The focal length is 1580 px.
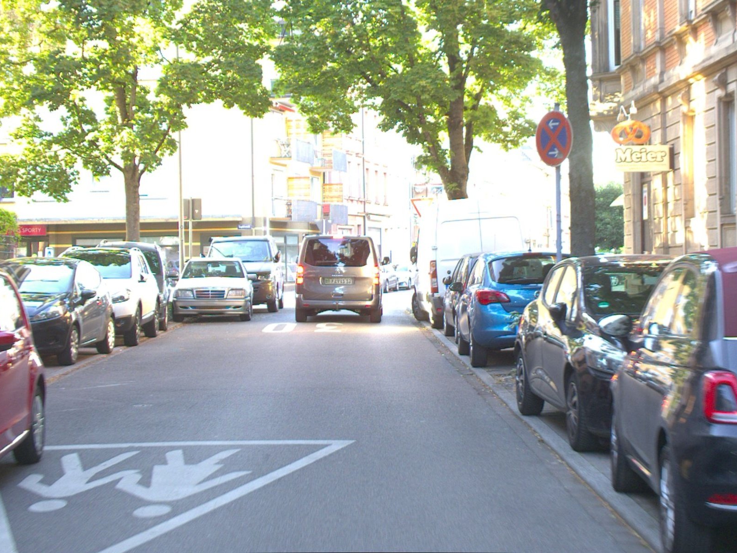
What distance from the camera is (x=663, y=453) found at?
7.80 meters

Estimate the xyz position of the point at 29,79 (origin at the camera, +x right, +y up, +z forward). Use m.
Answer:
(-8.54, 4.94, 39.73)

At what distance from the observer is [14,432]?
33.2 feet

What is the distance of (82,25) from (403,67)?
8.57 m

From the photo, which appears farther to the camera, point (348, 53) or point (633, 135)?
point (348, 53)

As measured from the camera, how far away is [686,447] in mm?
7045

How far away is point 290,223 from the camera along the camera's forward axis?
242 feet

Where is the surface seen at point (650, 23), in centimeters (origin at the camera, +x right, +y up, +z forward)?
(610, 543, 3416)

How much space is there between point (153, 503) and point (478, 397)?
761 cm

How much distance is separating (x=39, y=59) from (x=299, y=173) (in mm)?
36384

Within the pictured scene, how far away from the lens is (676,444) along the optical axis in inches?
286

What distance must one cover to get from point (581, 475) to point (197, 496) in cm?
277

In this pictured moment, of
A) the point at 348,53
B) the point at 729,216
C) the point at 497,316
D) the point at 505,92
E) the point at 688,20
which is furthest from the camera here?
the point at 505,92

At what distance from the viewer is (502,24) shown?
32520mm

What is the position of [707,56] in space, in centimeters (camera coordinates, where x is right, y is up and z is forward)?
(624, 402, 2902)

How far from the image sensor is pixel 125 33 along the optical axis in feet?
107

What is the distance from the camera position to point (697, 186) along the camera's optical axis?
29.9m

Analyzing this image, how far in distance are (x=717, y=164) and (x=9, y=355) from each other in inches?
811

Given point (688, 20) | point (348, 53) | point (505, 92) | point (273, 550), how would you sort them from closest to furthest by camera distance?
point (273, 550) < point (688, 20) < point (348, 53) < point (505, 92)

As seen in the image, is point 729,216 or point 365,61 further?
point 365,61

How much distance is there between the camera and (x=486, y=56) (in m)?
35.6

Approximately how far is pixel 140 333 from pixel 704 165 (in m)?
11.2
